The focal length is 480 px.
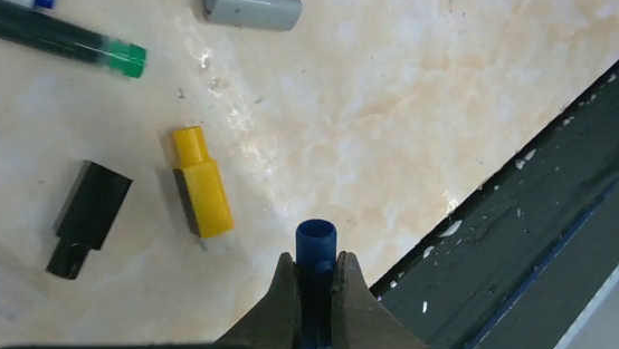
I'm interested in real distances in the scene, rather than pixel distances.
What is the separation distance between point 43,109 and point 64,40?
21 millimetres

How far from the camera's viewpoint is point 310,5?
7.09 inches

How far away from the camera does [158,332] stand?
16.0 centimetres

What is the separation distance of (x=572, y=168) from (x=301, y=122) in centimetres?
18.3

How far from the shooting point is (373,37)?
0.196 m

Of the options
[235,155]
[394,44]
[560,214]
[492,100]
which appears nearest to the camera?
[235,155]

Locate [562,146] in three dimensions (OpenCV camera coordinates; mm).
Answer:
(144, -16, 270)

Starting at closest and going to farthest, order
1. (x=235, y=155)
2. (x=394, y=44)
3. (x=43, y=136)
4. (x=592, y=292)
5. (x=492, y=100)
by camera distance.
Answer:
(x=43, y=136) < (x=235, y=155) < (x=394, y=44) < (x=492, y=100) < (x=592, y=292)

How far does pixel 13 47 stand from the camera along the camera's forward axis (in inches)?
5.26

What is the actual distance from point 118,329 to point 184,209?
0.044 metres

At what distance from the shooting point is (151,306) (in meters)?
0.159

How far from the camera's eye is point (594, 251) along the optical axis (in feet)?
0.962

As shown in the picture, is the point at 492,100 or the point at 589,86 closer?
the point at 492,100

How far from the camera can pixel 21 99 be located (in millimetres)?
135

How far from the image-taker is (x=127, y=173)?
0.152m

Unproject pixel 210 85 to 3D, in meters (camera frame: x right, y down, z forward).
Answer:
(-0.033, -0.029, 0.163)

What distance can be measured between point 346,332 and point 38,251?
103mm

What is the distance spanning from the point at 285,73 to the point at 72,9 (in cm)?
7.0

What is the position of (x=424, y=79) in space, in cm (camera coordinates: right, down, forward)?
(5.0, -4.1, 21.3)

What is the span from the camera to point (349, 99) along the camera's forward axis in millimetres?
193

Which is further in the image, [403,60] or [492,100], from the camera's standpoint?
[492,100]

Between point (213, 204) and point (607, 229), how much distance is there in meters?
0.264

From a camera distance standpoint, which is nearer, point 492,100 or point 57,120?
point 57,120
